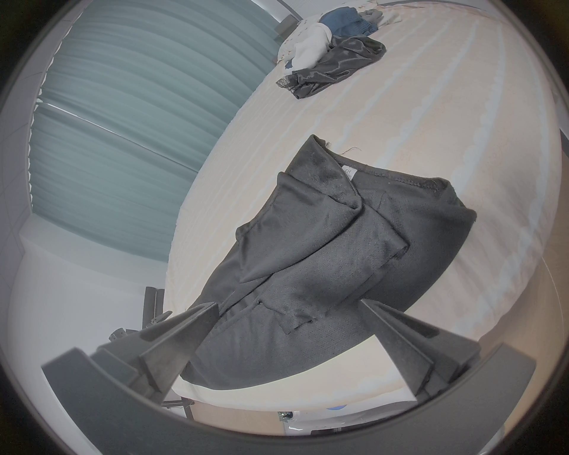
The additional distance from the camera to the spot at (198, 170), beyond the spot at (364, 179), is 1.308 meters.
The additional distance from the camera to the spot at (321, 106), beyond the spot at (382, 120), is 0.096 meters.
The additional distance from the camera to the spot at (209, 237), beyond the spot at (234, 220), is 0.090 meters.
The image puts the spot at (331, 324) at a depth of 0.109 meters.
